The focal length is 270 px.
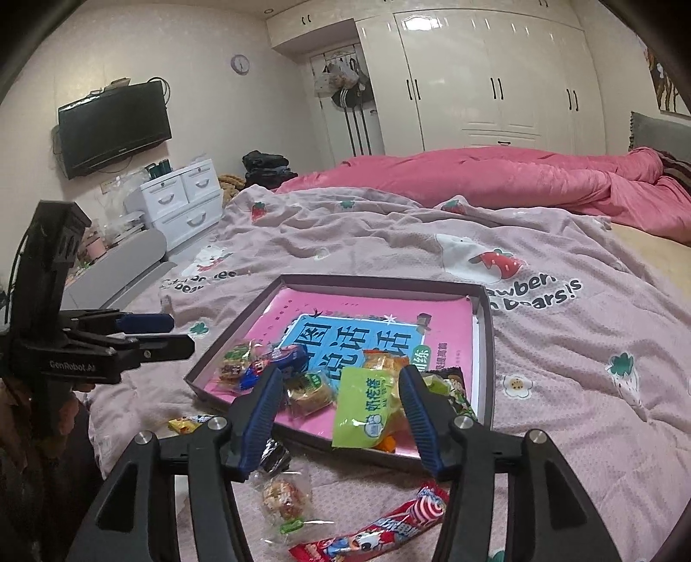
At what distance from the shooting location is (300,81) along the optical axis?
2.459 metres

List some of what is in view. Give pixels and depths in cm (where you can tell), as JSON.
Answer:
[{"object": "green packet", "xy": [367, 410], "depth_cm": 18.8}, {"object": "clear-wrapped sweet", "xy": [286, 501]}, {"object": "red packet", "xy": [380, 531]}]

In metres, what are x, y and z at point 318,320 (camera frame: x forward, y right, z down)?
(0.348, -0.031, 0.024)

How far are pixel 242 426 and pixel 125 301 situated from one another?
129.7 cm

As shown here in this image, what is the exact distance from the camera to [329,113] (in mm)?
2763

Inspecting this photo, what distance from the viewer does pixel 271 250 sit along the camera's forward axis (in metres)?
0.528

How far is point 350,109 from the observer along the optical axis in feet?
8.669

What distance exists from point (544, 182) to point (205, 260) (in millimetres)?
946

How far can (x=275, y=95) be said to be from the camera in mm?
2158

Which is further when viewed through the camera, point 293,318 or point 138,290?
point 138,290

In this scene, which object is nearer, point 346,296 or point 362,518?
point 362,518

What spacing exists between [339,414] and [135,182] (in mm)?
1686

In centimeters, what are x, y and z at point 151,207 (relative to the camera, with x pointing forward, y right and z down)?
(107.8, -101.8, -50.4)

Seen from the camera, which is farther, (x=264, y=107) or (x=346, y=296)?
(x=264, y=107)

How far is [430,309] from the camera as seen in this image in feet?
1.059

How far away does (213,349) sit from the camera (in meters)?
0.295

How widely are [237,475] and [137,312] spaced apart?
58.9cm

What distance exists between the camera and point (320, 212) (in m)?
0.636
